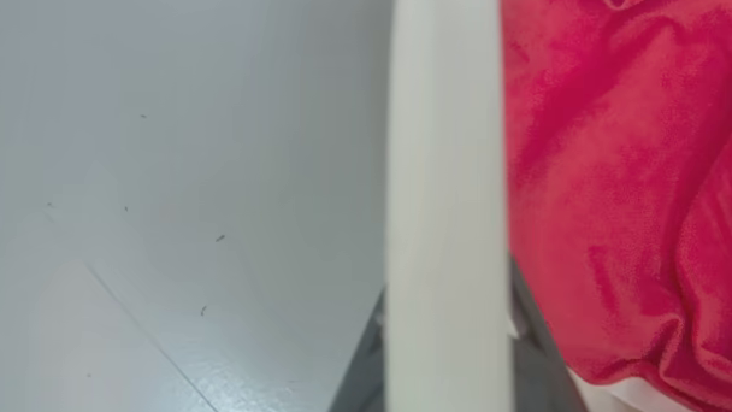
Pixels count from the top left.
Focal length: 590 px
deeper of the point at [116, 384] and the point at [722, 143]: The point at [116, 384].
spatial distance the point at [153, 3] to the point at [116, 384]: 125 mm.
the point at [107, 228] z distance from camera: 205 mm.
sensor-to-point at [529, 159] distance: 183 mm.
